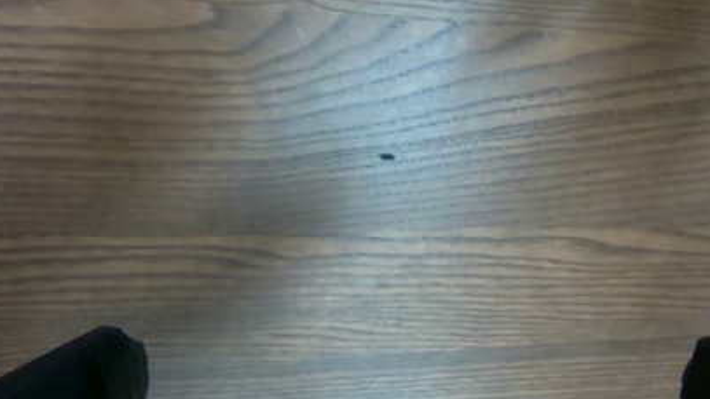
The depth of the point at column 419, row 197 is 32 centimetres.
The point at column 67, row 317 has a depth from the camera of 31 centimetres.
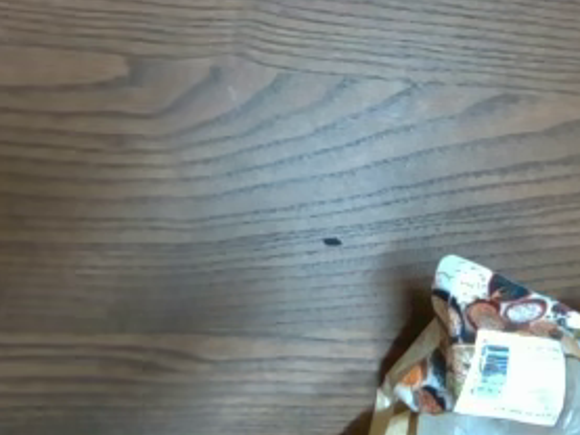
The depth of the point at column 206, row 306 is 31 centimetres.
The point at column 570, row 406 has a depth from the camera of 29 centimetres.
